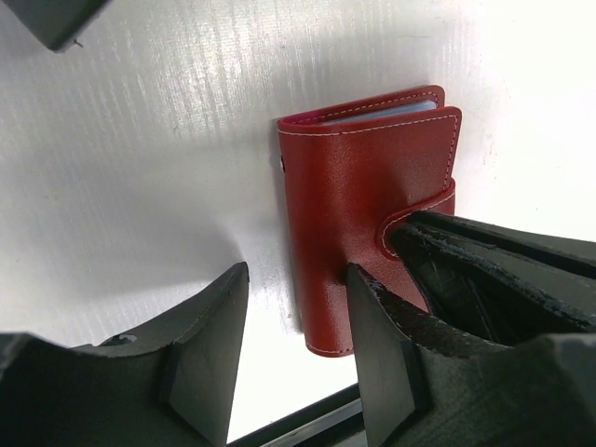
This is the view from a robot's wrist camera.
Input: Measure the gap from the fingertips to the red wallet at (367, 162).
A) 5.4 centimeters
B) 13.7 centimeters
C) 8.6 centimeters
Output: A)
